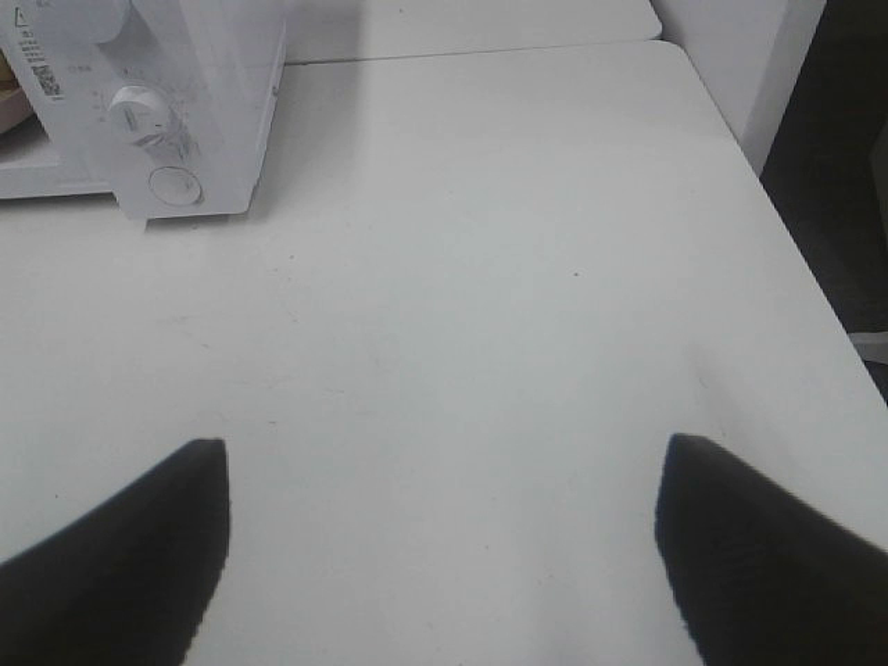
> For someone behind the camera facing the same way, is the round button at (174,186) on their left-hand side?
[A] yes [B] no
A
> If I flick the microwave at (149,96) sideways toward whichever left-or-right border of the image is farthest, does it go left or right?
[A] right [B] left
A
